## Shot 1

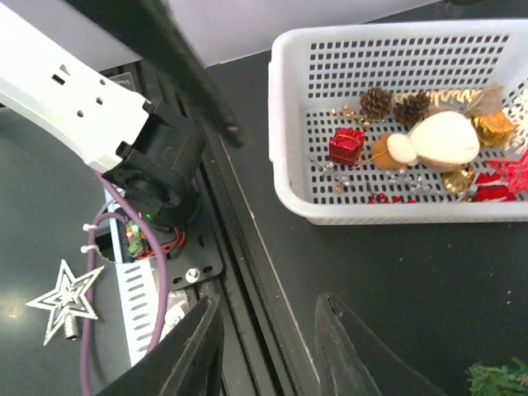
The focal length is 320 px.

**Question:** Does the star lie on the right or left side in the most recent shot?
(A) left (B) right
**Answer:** (B) right

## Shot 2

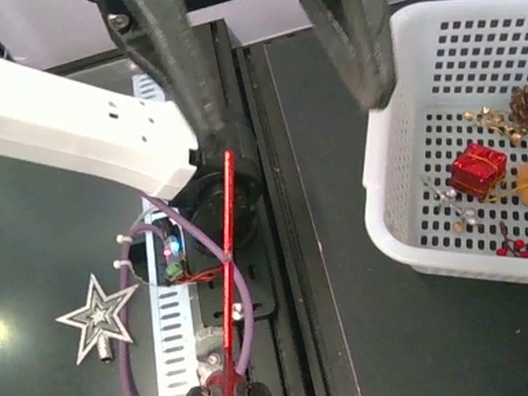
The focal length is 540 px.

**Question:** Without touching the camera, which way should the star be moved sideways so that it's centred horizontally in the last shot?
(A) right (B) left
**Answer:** (A) right

